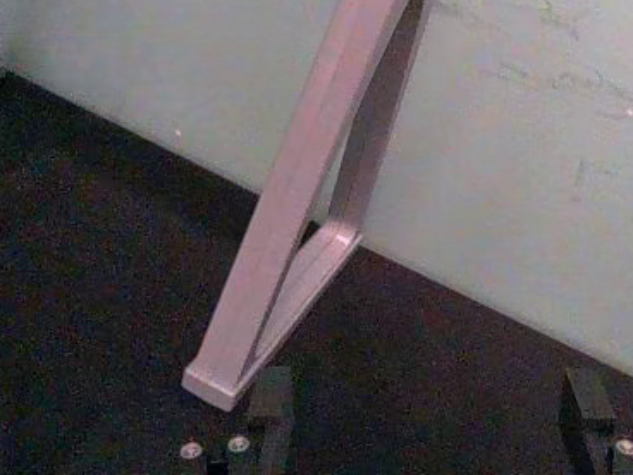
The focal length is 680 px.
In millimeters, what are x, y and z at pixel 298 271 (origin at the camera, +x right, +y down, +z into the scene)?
(-9, 18, 387)

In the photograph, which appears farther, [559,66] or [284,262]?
[559,66]

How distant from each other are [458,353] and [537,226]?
3.66 inches

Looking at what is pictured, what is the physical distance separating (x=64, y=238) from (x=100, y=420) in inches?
4.72

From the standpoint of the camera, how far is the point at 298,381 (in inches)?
13.42

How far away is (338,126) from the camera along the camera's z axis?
0.267m

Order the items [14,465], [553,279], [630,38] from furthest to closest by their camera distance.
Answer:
[553,279] → [630,38] → [14,465]

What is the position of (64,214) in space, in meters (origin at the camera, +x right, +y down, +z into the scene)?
(-0.138, -0.014, 0.394)

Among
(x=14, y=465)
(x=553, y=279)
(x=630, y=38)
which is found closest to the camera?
(x=14, y=465)

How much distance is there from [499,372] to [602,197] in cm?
12.0

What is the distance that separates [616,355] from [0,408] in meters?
0.343

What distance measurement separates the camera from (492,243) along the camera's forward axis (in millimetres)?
424

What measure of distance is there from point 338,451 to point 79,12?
34.3cm

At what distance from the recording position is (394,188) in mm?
434

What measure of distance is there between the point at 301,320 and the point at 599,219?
186 millimetres

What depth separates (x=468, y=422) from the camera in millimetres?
350

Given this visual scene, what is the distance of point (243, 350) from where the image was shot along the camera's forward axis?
0.302 metres

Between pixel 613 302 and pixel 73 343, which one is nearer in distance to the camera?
pixel 73 343

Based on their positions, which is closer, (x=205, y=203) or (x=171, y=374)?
(x=171, y=374)

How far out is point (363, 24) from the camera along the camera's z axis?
0.831 ft

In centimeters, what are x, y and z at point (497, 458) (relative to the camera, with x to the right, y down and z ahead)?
(8.9, 10.8, 33.5)

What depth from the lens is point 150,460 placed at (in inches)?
11.29

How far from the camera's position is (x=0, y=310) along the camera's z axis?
328 mm
